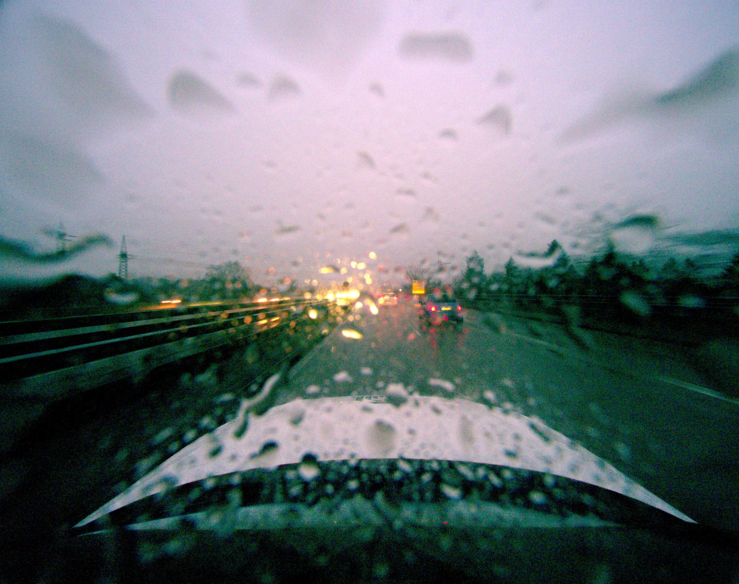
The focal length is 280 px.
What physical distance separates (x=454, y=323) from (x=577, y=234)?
48.1ft

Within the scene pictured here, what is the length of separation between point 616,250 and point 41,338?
24881 millimetres

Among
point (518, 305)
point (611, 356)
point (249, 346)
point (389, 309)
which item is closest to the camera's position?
point (249, 346)

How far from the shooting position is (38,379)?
2.33 meters

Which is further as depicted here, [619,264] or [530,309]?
[619,264]

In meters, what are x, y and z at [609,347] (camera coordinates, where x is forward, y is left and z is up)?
(7.24, -6.16, -1.48)

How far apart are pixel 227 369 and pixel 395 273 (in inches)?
2630

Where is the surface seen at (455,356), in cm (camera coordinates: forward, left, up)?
(1147, -335, -272)

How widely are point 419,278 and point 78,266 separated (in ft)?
196

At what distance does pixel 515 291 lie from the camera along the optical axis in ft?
79.7

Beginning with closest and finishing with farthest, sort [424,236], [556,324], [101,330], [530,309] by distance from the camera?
[101,330]
[556,324]
[530,309]
[424,236]

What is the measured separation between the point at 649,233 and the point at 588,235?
3091 mm

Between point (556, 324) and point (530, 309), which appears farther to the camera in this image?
point (530, 309)

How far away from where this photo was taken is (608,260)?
57.5 feet

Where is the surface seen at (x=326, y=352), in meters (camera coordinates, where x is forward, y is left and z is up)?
(7.11, 1.23, -1.57)

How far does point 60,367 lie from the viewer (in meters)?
2.45

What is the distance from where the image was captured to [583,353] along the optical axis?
6.72 metres

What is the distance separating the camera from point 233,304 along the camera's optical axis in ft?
26.3

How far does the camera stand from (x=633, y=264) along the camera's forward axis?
1930cm

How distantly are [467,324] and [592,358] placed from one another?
5.60 meters

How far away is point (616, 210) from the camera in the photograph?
1755cm

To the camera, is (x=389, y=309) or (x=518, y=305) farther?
(x=389, y=309)

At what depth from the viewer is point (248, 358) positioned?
236 inches
